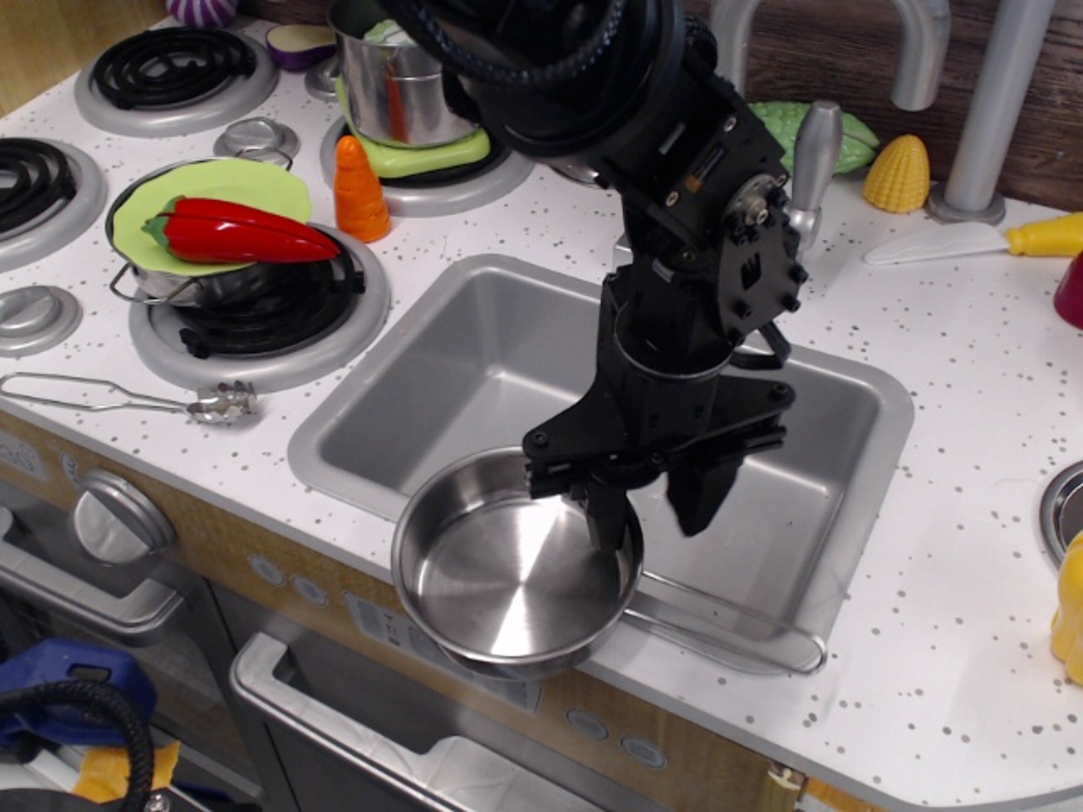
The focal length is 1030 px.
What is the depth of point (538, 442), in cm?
36.4
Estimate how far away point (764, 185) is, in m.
0.280
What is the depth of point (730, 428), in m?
0.385
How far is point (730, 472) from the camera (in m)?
0.387
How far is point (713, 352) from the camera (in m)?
0.332
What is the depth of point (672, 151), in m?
0.259
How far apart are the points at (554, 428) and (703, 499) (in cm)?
7.0
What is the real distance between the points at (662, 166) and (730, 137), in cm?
1.8
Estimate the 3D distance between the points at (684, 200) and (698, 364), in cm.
7.7
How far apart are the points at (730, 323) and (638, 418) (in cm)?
5.5
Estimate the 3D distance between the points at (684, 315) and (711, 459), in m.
0.087
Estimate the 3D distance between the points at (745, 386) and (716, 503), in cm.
4.9
